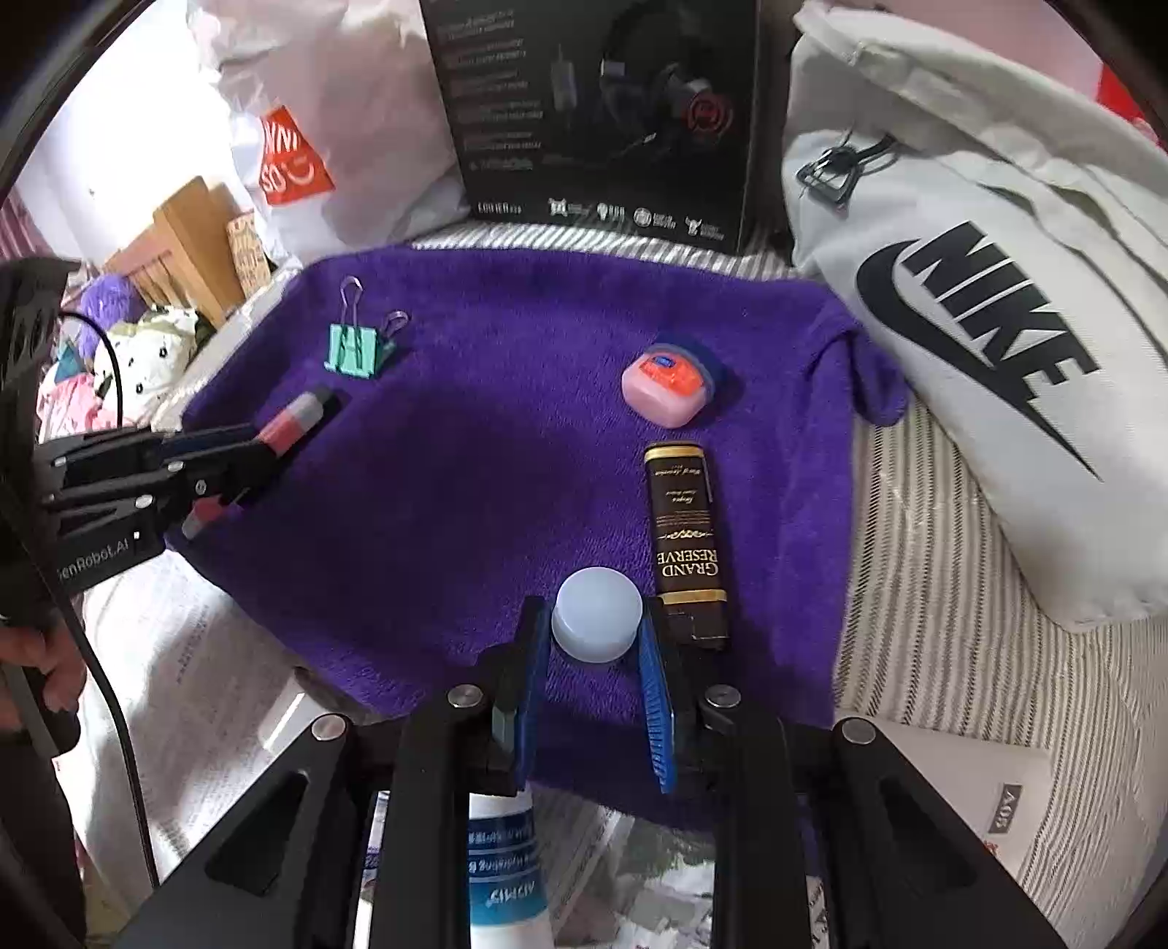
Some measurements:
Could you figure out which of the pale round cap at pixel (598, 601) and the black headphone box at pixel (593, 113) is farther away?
black headphone box
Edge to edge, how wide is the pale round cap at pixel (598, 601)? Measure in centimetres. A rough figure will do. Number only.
2
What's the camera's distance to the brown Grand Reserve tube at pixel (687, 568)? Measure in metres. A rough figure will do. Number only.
0.14
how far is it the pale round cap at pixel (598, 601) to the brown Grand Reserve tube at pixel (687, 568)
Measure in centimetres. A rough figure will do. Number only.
4
